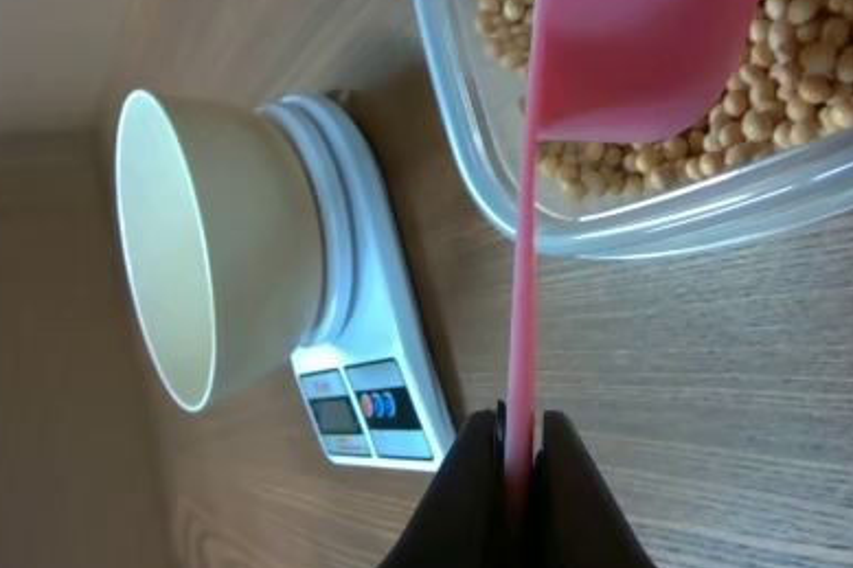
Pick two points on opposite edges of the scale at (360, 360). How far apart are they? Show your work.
Real span ≈ 21.2 cm
Opposite edges: (286, 97), (392, 468)
Span in pixels = √((392 - 286)² + (468 - 97)²) = 386 px
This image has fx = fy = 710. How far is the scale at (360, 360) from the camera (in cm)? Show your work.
Distance from the camera = focal length × real span / span in pixels = 710 × 21.2 / 386 = 39.0 cm
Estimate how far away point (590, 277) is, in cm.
27.0
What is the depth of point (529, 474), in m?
0.077
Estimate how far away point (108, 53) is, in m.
0.865
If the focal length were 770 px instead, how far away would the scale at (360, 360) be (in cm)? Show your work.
Distance from the camera = focal length × real span / span in pixels = 770 × 21.2 / 386 = 42.3 cm
